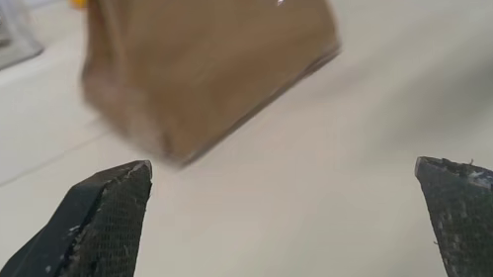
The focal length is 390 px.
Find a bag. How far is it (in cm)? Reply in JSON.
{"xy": [205, 36], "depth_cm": 28.1}
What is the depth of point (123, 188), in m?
0.083
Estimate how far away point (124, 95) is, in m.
0.262
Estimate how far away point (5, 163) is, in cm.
29.9
